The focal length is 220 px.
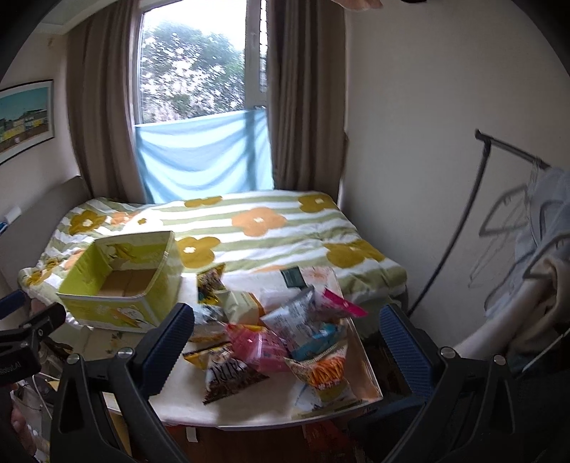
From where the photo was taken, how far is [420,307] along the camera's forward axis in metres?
0.786

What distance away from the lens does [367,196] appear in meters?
1.204

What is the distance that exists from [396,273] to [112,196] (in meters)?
2.047

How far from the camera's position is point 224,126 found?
1.420 metres

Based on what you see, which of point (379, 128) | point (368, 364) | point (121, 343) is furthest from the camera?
point (379, 128)

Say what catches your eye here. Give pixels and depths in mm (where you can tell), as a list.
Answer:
- pink packet [262, 347]: 310 mm
- dark brown triangular packet [228, 377]: 289 mm
- bed [270, 228]: 1119 mm
- table [270, 409]: 288 mm
- yellow-green box [124, 281]: 516 mm
- window [192, 67]

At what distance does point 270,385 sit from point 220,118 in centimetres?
164.9

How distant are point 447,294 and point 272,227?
869 mm

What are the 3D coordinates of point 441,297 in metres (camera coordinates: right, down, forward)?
(0.587, 0.203, 0.658)

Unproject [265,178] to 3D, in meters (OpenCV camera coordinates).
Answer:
(-0.164, -0.531, 1.713)

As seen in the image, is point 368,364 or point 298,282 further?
point 298,282

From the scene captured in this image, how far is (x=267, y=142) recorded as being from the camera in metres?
1.548

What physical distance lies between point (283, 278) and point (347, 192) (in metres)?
1.114

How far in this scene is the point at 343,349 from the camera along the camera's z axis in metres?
0.321

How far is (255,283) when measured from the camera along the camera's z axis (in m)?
0.547

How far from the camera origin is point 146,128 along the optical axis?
1268 mm

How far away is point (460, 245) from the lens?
0.564m

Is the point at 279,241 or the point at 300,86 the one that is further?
the point at 300,86
